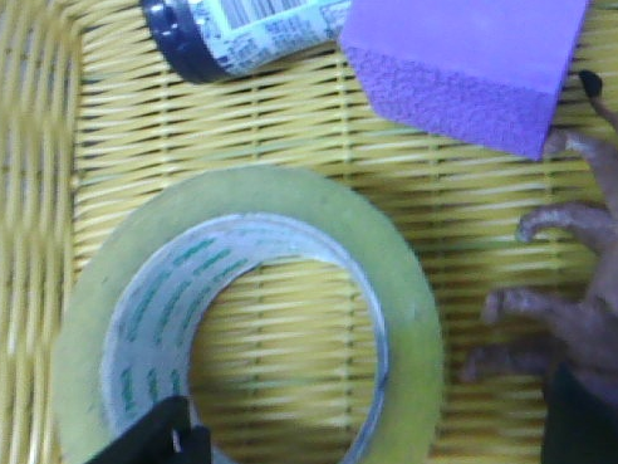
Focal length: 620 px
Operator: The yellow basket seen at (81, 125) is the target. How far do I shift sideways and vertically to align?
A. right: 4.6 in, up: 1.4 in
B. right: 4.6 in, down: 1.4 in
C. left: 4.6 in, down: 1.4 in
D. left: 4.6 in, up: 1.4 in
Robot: D
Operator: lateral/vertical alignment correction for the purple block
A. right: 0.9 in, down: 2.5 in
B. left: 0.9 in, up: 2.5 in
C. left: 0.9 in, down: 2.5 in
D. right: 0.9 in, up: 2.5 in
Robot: D
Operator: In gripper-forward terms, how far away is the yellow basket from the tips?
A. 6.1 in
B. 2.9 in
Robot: A
